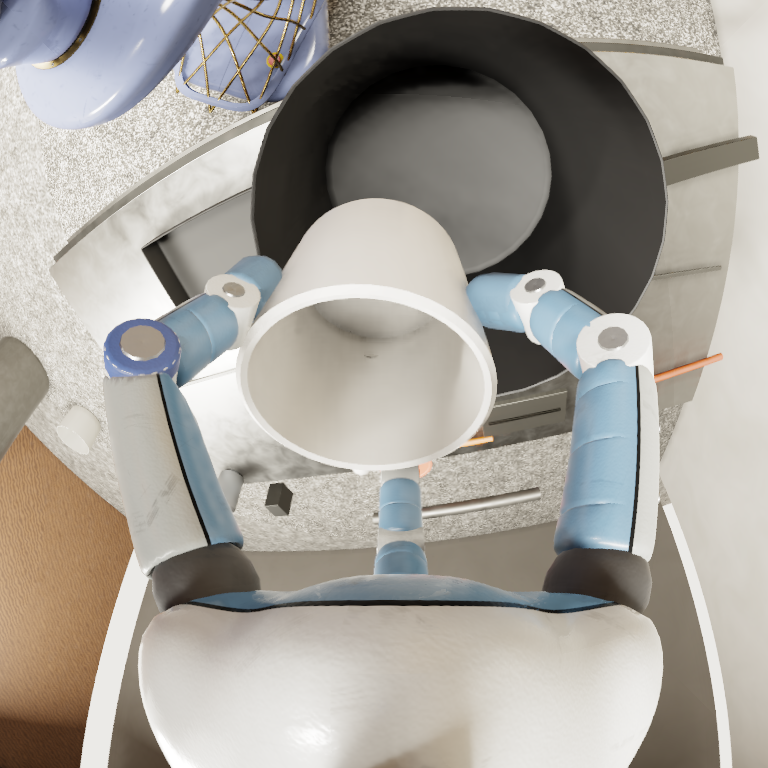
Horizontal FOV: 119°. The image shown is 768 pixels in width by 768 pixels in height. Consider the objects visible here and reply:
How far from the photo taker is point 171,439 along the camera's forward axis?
0.186ft

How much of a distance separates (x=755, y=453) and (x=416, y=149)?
6.347 ft

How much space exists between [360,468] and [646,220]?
337 millimetres

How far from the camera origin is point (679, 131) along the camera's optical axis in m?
0.360

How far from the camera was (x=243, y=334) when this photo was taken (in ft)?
0.328

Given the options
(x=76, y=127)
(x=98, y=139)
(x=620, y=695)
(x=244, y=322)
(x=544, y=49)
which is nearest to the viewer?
(x=620, y=695)

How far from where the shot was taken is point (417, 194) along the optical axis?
491mm

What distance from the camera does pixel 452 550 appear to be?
9.286 feet

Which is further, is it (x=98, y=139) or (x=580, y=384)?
(x=98, y=139)

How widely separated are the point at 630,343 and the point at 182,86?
1.185 m

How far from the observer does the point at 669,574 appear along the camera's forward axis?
6.482ft

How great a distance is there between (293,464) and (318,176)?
0.737 metres

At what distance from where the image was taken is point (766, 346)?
3.130 ft

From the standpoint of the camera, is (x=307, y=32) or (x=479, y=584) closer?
(x=479, y=584)

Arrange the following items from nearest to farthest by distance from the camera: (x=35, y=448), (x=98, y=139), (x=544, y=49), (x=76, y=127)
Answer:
(x=544, y=49) < (x=76, y=127) < (x=98, y=139) < (x=35, y=448)

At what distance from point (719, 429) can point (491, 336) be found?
76.66 inches

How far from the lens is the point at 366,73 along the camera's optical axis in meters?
0.296

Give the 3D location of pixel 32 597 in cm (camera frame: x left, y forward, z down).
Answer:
(310.7, 179.2, 188.7)

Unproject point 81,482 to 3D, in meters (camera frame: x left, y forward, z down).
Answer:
(3.062, 2.768, 0.997)

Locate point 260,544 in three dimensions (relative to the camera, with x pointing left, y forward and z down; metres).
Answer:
(1.196, 3.214, 1.555)

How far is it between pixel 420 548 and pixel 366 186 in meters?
0.501

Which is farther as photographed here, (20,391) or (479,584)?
(20,391)

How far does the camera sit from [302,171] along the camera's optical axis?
357 mm
